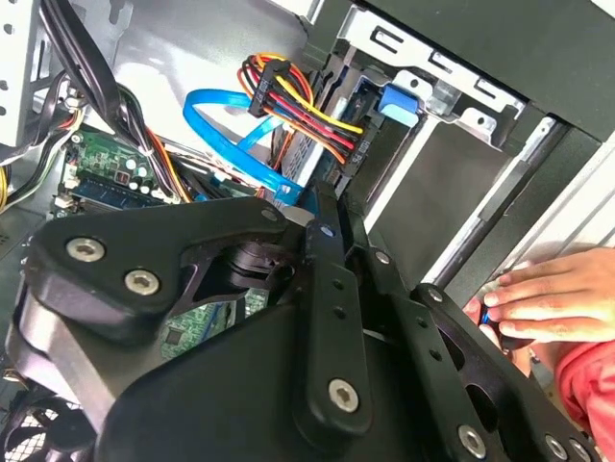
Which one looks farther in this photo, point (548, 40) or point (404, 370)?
point (548, 40)

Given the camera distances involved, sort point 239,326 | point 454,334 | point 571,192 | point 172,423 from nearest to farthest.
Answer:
1. point 172,423
2. point 239,326
3. point 454,334
4. point 571,192

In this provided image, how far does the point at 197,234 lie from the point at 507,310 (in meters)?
0.393

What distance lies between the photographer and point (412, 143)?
174 millimetres

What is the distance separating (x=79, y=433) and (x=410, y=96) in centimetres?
36.4

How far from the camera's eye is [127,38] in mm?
277

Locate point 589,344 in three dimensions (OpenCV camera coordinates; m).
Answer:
(0.411, 0.166, 0.545)

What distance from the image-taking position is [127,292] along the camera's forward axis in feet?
0.215

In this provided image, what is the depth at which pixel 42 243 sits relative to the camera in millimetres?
65

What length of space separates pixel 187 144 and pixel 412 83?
0.218 m

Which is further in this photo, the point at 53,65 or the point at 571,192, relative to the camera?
the point at 571,192

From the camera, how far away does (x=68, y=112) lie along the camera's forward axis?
26.1 cm

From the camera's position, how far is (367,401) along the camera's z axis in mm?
64

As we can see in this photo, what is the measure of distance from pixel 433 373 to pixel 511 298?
1.226 feet

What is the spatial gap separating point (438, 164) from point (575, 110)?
0.357 feet

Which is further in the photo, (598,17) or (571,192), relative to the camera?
(571,192)

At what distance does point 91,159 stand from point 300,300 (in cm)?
28.4

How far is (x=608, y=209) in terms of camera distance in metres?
0.393

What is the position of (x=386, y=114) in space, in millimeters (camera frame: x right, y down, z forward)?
(34, -48, 158)

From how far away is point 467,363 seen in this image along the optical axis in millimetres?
102

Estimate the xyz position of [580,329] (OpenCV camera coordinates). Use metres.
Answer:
(0.269, 0.098, 0.368)

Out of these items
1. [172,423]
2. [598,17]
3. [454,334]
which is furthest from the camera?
[598,17]

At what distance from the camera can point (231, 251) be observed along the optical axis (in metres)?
0.106
